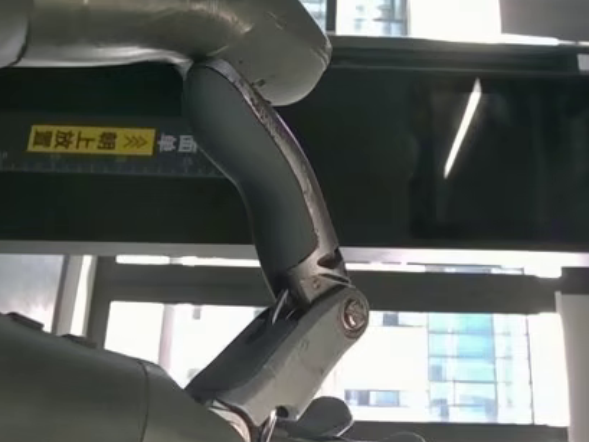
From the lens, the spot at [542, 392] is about 252.3 centimeters away.
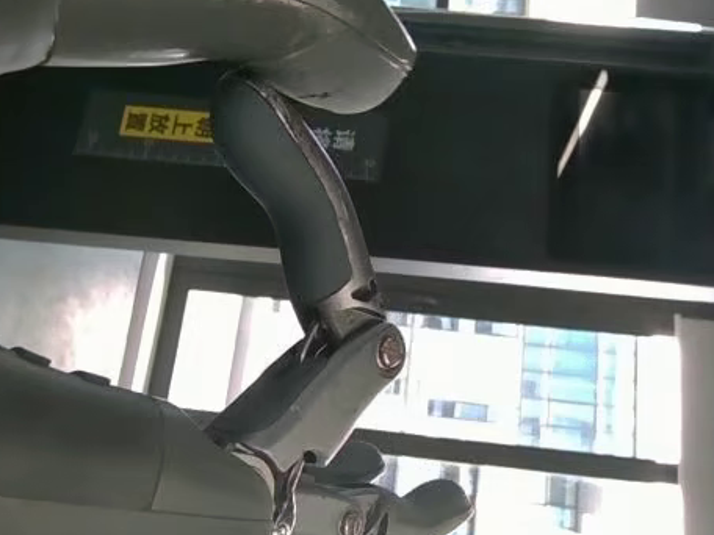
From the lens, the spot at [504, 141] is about 41.5 centimeters away.
